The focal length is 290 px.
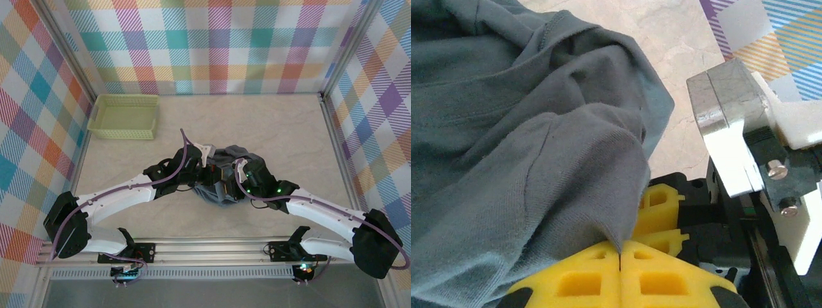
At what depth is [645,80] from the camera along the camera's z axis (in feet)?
0.717

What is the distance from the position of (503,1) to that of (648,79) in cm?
15.1

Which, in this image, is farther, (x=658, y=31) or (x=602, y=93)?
(x=658, y=31)

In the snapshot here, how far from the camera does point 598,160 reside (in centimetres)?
9.9

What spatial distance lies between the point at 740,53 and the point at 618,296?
635 mm

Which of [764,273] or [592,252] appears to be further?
[764,273]

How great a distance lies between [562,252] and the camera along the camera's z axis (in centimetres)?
9.1

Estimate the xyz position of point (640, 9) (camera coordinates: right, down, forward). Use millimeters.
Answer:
(36, -213, 412)

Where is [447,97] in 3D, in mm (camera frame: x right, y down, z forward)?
(-99, -33, 165)

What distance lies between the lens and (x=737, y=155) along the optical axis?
0.091 metres

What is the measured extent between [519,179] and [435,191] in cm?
8.8

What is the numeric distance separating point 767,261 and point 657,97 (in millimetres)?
148

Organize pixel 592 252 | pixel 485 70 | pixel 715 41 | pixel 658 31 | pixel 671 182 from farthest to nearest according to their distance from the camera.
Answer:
1. pixel 715 41
2. pixel 658 31
3. pixel 485 70
4. pixel 671 182
5. pixel 592 252

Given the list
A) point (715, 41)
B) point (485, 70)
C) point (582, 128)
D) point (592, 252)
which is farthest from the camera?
point (715, 41)

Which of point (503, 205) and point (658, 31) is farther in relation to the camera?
point (658, 31)

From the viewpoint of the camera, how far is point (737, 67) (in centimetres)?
10.6

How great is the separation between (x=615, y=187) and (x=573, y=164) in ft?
0.053

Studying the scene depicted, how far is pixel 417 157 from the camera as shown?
0.156 meters

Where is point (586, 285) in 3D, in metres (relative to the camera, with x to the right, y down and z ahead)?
(-0.008, 0.033, 0.072)

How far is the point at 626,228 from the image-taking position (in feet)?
0.301

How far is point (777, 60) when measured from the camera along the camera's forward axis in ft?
1.796

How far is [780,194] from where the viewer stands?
9.6 centimetres
